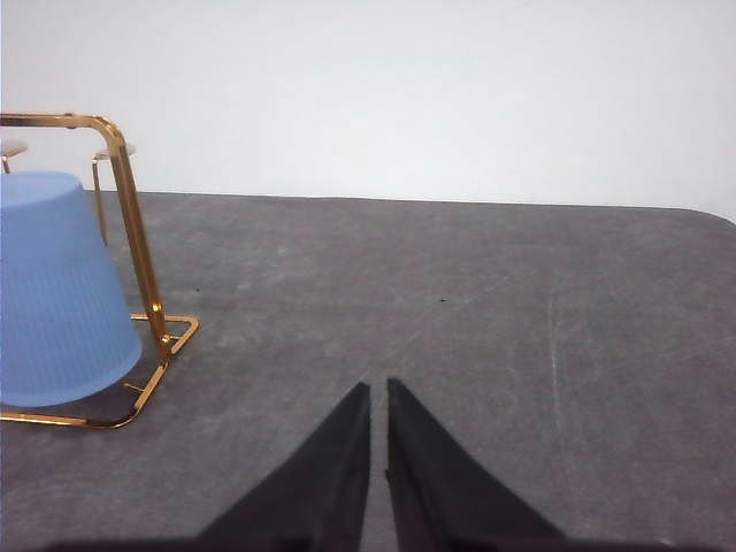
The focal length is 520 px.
Prompt: Looking at this photo, what's the depth of the surface at (645, 329), in mm? Use a full sentence.
Response: In this image, the depth of the surface at (645, 329) is roughly 424 millimeters.

Prompt: Looking at this photo, what's the depth of the surface at (91, 369), in mm? Use a full sentence.
Response: In this image, the depth of the surface at (91, 369) is roughly 284 millimeters.

Prompt: Looking at this photo, what's the depth of the surface at (128, 443), in mm? Use a full sentence.
Response: In this image, the depth of the surface at (128, 443) is roughly 306 millimeters.

Prompt: Looking at this photo, what's the depth of the surface at (665, 92), in mm? Use a full sentence.
Response: In this image, the depth of the surface at (665, 92) is roughly 643 millimeters.

Prompt: Looking at this photo, what's the depth of the surface at (260, 215), in mm? Use a full sentence.
Response: In this image, the depth of the surface at (260, 215) is roughly 657 millimeters.

Prompt: Looking at this photo, what's the depth of the surface at (40, 158), in mm? Use a full sentence.
Response: In this image, the depth of the surface at (40, 158) is roughly 738 millimeters.

